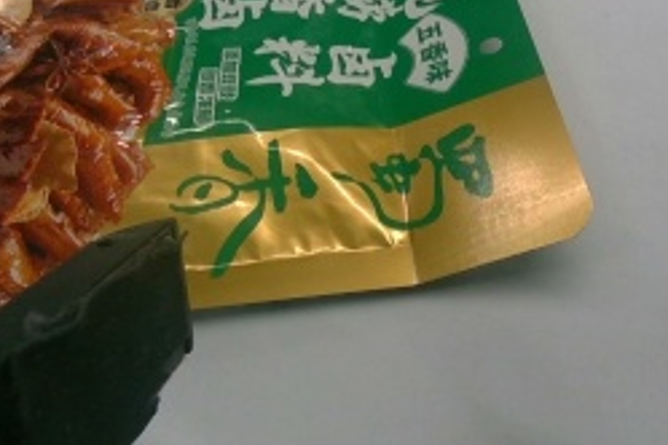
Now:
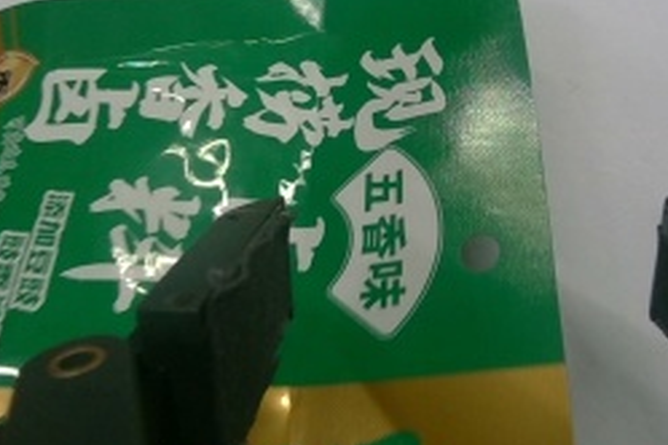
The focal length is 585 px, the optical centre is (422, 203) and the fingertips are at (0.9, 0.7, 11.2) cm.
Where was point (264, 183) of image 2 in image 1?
[356, 38]
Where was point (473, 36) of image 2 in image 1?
out of view
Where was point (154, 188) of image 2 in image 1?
[291, 41]
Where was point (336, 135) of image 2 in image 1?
[393, 15]
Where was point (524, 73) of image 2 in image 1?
out of view
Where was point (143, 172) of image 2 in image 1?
[282, 34]
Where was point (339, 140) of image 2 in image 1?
[395, 17]
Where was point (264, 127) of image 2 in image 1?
[349, 13]
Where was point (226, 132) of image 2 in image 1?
[328, 16]
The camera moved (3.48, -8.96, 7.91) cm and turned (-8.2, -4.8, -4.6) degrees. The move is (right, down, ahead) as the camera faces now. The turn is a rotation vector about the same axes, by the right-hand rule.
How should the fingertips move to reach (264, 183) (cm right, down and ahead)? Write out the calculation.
In image 1: (356, 38)
Lens distortion: small
With the camera's turn undone = (356, 38) rotated by (8.2, 4.8, 4.6) degrees = (421, -59)
Parallax in y = -59 - 183 = -242 px
Pixels from centre = -59 - 203 = -262 px
Depth = (focal length * move down - pixels from centre * move ahead) / parallax = (585 * (-8.96) - (-262) * 7.91) / (-242) = (-5241.6 - (-2072.42)) / (-242) = -3169.18 / (-242) = 13.1 cm
Right of the camera = (x - centre x) * depth / focal length = (264 - 422) * 13.1 / 585 = -3.5 cm
Down from the camera = (y - centre y) * depth / focal length = (183 - 203) * 13.1 / 585 = -0.4 cm
Offset = (right, down, depth) - fingertips = (-3.5, -0.4, 13.1) - (0.9, 0.7, 11.2) = (-4.4, -1.1, 1.9) cm
Between the fingers? no
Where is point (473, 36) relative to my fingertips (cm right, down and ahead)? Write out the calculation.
In image 1: out of view, so can't triangulate
Depth by eye ≈ 13.4 cm
Right of the camera = (x - centre x) * depth / focal length = (473 - 422) * 13.4 / 585 = 1.2 cm
Down from the camera = (y - centre y) * depth / focal length = (36 - 203) * 13.4 / 585 = -3.8 cm
Offset = (right, down, depth) - fingertips = (1.2, -3.8, 13.4) - (0.9, 0.7, 11.2) = (0.3, -4.5, 2.2) cm
Between the fingers? no
